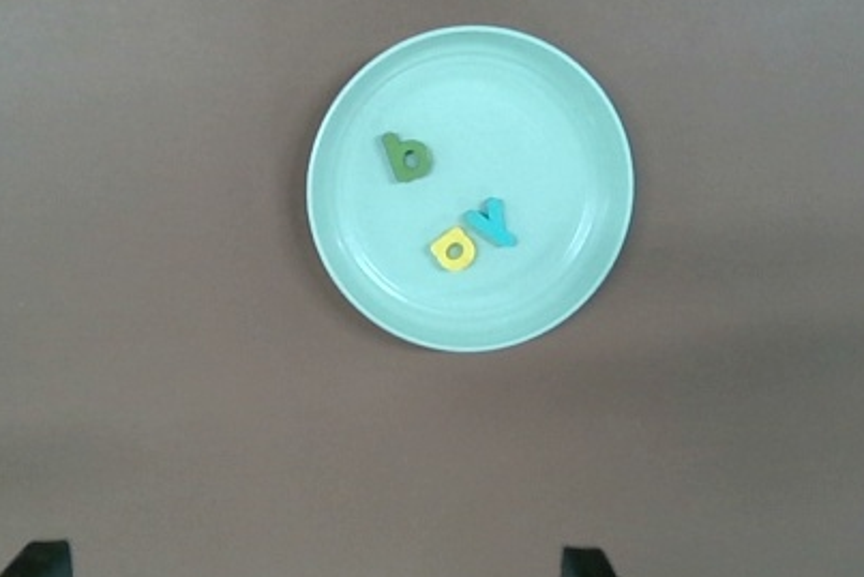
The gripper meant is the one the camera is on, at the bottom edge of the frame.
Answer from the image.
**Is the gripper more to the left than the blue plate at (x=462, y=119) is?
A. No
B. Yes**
B

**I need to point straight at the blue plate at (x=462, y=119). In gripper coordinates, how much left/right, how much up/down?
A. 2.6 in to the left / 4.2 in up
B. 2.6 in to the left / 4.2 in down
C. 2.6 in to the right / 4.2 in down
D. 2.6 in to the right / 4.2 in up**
D

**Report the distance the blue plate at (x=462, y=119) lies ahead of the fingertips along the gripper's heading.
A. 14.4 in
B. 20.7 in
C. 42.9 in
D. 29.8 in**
A

